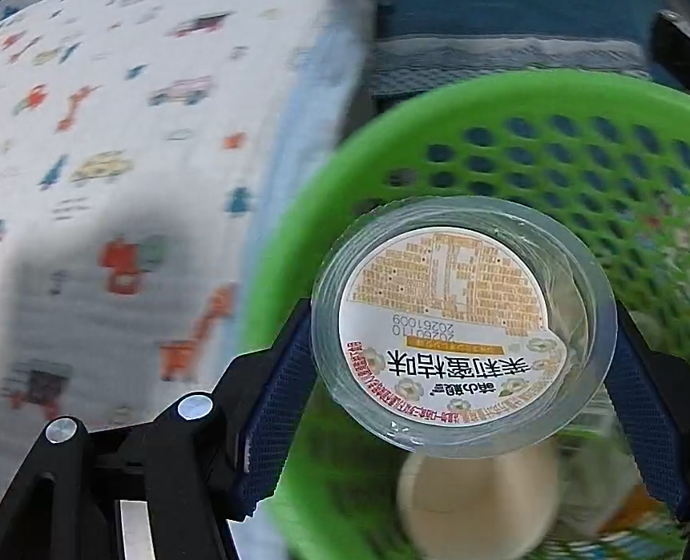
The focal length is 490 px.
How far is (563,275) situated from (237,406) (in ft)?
0.269

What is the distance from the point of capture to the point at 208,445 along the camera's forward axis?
0.081 meters

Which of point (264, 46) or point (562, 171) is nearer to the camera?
point (562, 171)

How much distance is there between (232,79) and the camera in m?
0.288

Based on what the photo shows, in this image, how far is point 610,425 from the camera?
0.217 m

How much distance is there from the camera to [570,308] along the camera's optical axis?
0.110m

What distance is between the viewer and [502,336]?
11.4 centimetres

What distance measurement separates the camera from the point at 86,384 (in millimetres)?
205

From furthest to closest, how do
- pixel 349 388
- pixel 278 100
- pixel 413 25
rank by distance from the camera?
pixel 413 25, pixel 278 100, pixel 349 388

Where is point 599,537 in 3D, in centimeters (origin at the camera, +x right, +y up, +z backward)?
(13.6, -16.1, -23.6)

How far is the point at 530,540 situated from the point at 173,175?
24.8 centimetres

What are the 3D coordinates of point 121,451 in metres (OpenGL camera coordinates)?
(-0.043, -0.033, -0.082)

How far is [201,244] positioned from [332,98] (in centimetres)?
11.1

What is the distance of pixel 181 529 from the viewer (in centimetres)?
6.1

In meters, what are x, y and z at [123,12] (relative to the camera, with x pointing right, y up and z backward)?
(-0.233, 0.241, -0.400)

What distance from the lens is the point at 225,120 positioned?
26.8 centimetres

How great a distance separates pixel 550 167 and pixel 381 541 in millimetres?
214

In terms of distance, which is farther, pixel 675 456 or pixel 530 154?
pixel 530 154

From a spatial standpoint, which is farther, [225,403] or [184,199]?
[184,199]

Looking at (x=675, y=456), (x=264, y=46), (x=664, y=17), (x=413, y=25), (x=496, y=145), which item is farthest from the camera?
(x=413, y=25)

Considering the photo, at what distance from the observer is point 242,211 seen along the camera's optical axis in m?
0.230

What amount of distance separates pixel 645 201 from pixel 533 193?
0.226 ft

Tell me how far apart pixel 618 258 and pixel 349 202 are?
0.199 metres
